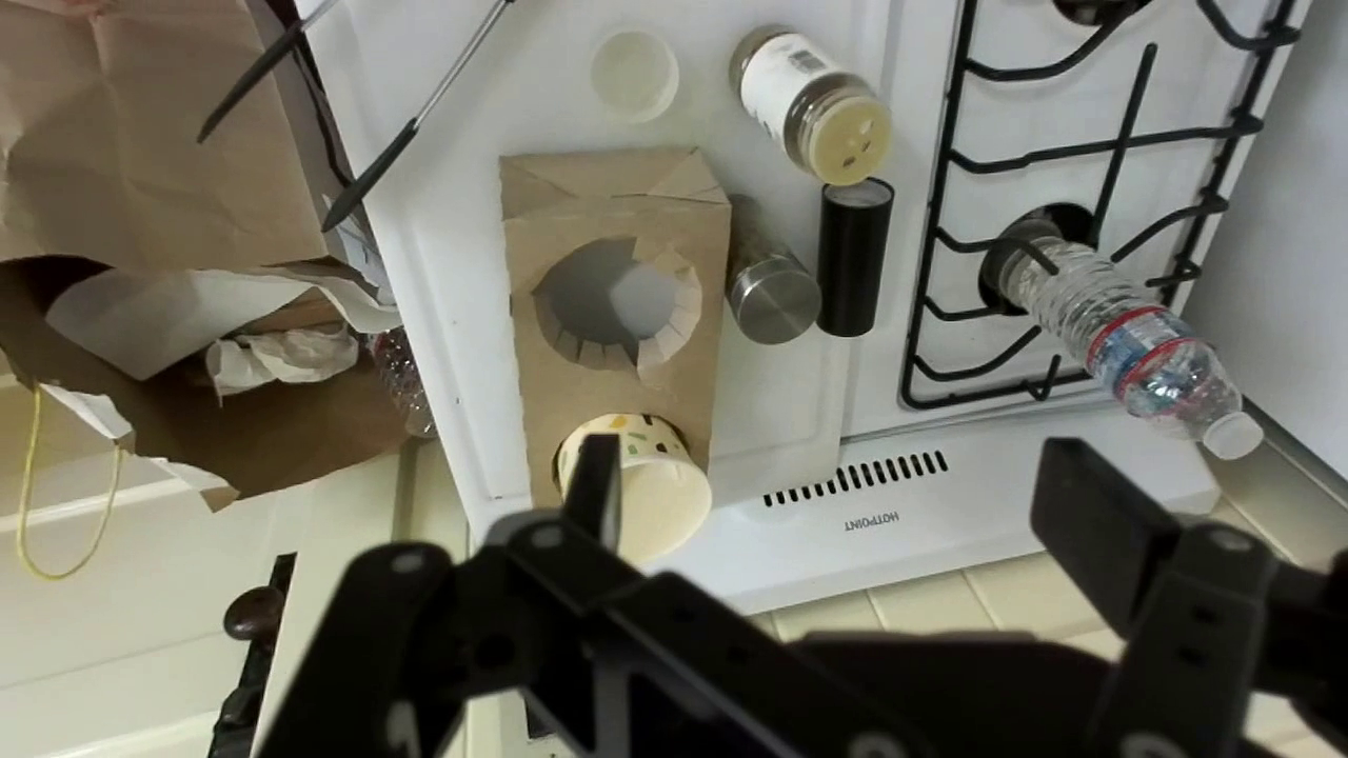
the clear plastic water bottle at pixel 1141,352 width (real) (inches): 2.5
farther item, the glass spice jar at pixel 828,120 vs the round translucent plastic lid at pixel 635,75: round translucent plastic lid
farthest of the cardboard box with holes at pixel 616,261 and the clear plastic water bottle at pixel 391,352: clear plastic water bottle
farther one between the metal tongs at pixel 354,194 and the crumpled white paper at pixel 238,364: crumpled white paper
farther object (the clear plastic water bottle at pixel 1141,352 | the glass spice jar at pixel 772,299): clear plastic water bottle
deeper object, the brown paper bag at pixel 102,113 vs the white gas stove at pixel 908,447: white gas stove
